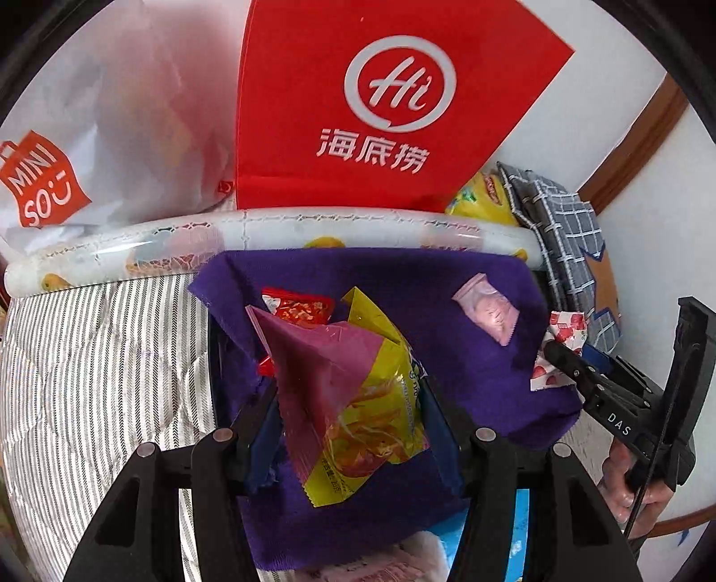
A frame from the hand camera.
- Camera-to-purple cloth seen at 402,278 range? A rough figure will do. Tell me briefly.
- 242 millimetres from the camera.
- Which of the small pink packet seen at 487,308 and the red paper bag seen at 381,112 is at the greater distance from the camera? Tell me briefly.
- The small pink packet sits farther back.
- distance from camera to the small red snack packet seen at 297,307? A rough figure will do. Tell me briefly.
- About 187 millimetres.
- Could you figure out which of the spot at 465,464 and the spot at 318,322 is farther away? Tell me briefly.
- The spot at 318,322 is farther.
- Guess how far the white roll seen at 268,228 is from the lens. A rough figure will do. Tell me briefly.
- The white roll seen at 268,228 sits about 183 millimetres away.
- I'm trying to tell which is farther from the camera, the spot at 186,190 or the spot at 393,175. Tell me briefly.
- I think the spot at 393,175.
